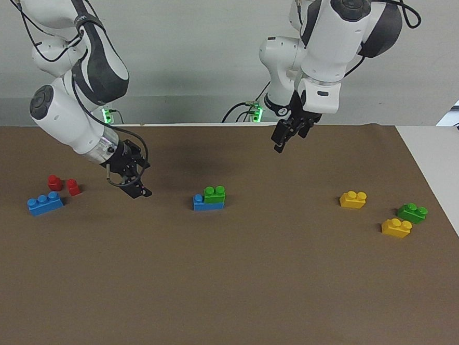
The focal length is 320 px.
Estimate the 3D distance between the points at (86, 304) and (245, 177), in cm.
63.8
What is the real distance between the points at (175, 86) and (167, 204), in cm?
103.3
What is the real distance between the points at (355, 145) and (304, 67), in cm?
70.3
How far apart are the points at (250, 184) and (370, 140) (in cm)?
53.3
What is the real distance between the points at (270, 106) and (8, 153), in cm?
102.7
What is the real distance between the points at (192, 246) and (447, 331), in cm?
70.1
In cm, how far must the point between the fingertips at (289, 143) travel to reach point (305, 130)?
5.1
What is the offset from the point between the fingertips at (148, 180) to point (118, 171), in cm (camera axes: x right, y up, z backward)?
-5.9, 2.0, 11.1
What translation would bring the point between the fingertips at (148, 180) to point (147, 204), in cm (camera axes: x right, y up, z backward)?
-2.4, -7.2, -18.1
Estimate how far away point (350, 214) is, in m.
1.019
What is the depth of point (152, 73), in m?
1.773
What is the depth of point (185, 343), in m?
0.794
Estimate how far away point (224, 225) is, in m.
0.993
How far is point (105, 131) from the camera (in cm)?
67.2
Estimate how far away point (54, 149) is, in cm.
116.4
